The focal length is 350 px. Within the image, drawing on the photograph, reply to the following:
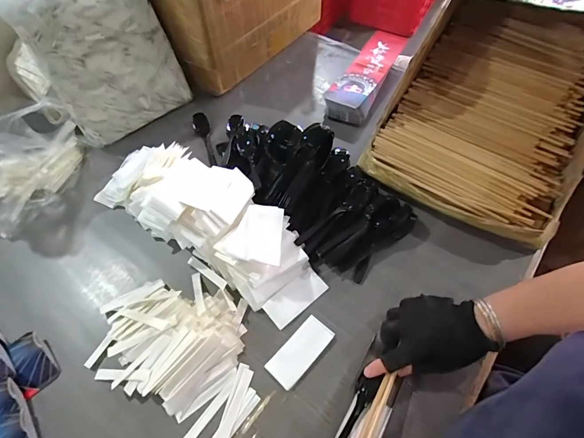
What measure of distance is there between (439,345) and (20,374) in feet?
1.775

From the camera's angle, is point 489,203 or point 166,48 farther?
point 166,48

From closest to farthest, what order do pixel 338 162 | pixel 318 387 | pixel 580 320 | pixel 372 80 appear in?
pixel 580 320, pixel 318 387, pixel 338 162, pixel 372 80

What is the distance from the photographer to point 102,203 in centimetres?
61.7

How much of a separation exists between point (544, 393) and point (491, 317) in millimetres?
162

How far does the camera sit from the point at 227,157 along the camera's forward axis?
2.086 feet

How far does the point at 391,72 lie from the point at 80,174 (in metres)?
0.688

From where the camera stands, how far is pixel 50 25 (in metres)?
0.549

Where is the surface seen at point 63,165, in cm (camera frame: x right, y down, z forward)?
(-42.2, -9.9, 64.5)

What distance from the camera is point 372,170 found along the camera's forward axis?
0.595m

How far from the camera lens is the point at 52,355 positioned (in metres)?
0.473

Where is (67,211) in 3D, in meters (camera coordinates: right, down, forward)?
(-0.395, -0.013, 0.613)

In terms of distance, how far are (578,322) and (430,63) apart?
50.7 cm

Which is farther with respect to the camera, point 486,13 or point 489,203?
point 486,13

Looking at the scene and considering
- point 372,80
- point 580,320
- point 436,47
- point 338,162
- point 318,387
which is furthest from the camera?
point 372,80

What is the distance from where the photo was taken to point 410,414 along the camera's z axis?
0.433 m

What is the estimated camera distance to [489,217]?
1.718ft

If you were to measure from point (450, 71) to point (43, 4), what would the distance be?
68.8 centimetres

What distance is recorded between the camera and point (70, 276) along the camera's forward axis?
0.557m

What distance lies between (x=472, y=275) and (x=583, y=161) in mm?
237

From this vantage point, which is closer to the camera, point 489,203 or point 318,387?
point 318,387

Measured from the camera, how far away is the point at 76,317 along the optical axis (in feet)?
1.713

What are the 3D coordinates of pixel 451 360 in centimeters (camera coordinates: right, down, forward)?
(19.4, 17.2, 42.4)
